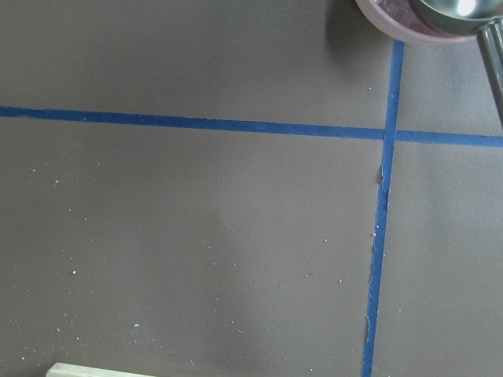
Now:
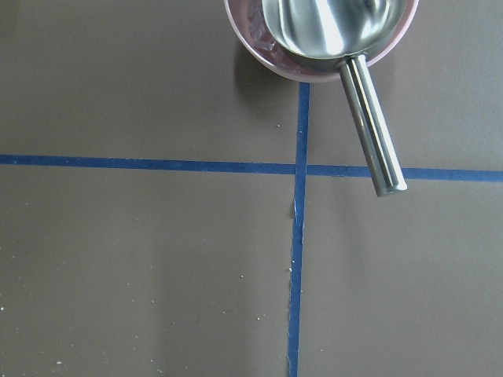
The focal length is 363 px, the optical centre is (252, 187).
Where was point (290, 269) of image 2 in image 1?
[374, 234]
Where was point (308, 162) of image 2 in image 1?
[397, 128]
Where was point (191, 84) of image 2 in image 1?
[279, 40]
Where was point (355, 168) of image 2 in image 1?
[444, 135]
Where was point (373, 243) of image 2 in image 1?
[456, 209]
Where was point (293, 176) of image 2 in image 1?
[382, 141]
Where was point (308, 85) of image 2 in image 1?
[402, 47]
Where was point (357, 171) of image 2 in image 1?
[446, 138]
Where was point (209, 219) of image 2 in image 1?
[294, 183]
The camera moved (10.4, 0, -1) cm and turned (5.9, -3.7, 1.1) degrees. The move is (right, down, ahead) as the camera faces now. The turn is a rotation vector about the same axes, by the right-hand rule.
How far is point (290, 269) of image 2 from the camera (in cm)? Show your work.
Same point in image 1: (374, 234)
Lens distortion: small
Without the rotation = (374, 234) rotated by (-5.9, 3.7, -1.1) degrees = (405, 272)
Disparity in x = 405 - 290 = 115 px
Pixels from centre = 405 - 252 = 153 px
Depth = (focal length · move right - pixels from centre · move ahead) / disparity = (363 · 10.4 - 153 · (-1)) / 115 = (3775.2 - (-153)) / 115 = 3928.2 / 115 = 34.2 cm
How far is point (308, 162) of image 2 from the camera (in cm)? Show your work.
Same point in image 1: (397, 128)
Lens distortion: small
Without the rotation = (397, 128) rotated by (-5.9, 3.7, -1.1) degrees = (422, 162)
Disparity in x = 422 - 308 = 114 px
Pixels from centre = 422 - 252 = 170 px
Depth = (focal length · move right - pixels from centre · move ahead) / disparity = (363 · 10.4 - 170 · (-1)) / 114 = (3775.2 - (-170)) / 114 = 3945.2 / 114 = 34.6 cm
